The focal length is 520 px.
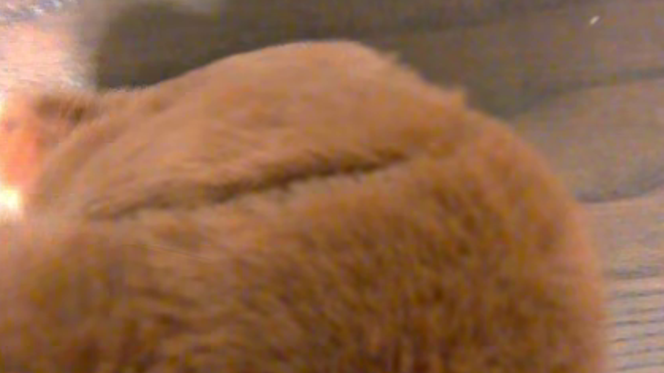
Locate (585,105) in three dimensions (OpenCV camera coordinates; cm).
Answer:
(5.4, -1.7, 11.4)

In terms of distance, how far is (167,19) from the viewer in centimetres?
10.6

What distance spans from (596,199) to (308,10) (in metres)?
0.08

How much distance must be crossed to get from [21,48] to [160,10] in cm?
3.1

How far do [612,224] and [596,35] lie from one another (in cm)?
4.2

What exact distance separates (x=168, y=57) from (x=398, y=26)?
0.05 metres

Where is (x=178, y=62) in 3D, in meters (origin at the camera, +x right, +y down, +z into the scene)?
(-0.032, -0.026, 0.108)

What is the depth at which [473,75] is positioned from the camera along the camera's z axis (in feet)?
0.37

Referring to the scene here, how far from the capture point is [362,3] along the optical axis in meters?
0.11

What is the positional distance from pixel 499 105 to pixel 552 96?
0.037ft

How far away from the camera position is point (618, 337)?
0.12 metres

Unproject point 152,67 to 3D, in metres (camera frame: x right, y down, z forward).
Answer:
(-0.038, -0.025, 0.108)

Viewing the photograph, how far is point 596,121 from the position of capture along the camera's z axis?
11.5 cm

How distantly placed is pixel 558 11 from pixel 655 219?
52 millimetres

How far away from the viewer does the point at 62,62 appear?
107mm

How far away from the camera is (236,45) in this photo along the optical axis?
0.11 meters

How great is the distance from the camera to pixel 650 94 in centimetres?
11.4

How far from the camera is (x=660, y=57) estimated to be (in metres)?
0.11
